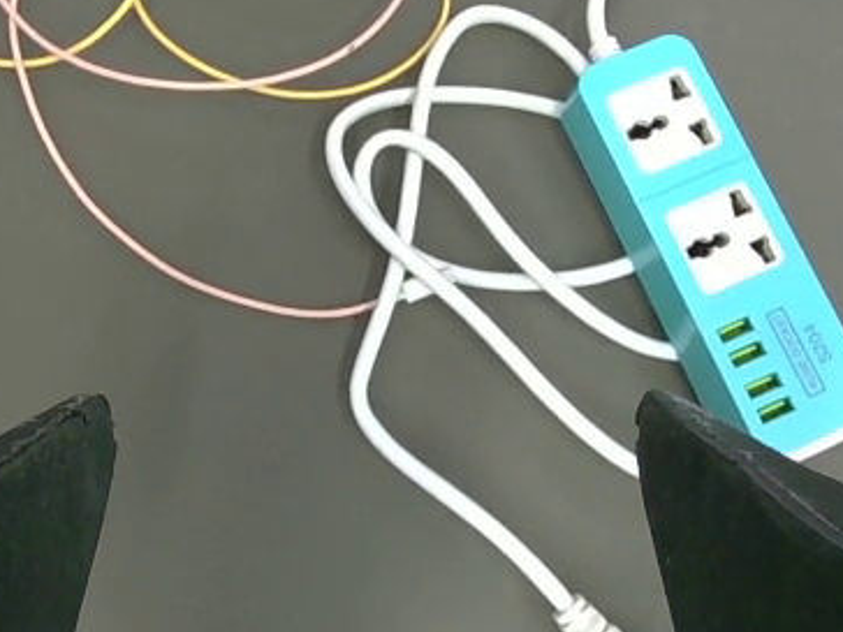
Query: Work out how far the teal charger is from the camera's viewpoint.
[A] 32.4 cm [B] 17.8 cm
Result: A
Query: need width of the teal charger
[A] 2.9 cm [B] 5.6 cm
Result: B
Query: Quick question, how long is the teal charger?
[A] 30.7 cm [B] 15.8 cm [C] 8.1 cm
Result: B
